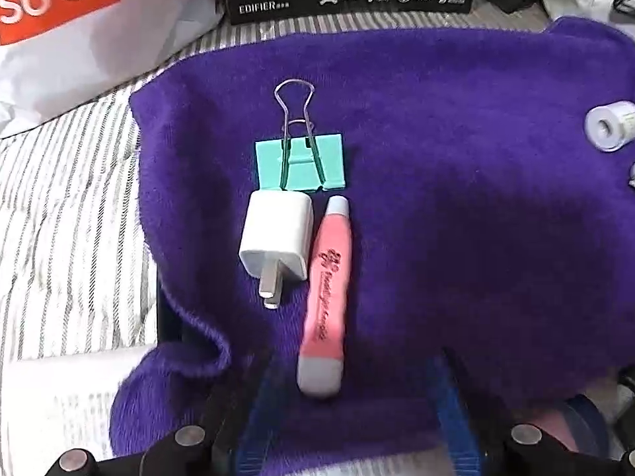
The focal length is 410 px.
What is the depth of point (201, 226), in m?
0.165
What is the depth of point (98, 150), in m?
0.217
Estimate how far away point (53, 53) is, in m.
0.177
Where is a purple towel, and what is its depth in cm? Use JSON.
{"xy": [464, 191], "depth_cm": 20.1}
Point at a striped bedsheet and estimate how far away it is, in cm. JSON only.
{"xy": [47, 219], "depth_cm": 19.1}
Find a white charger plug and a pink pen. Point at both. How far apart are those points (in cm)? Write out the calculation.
White charger plug: pixel (277, 243), depth ~ 15.3 cm
Pink pen: pixel (326, 290), depth ~ 16.0 cm
Offset in the image plane ~ 2.6 cm
Depth offset = 16.0 - 15.3 = 0.7 cm
Straight-line distance = sqrt(offset in the image plane**2 + depth offset**2) = sqrt(2.6**2 + 0.7**2) = 2.7 cm
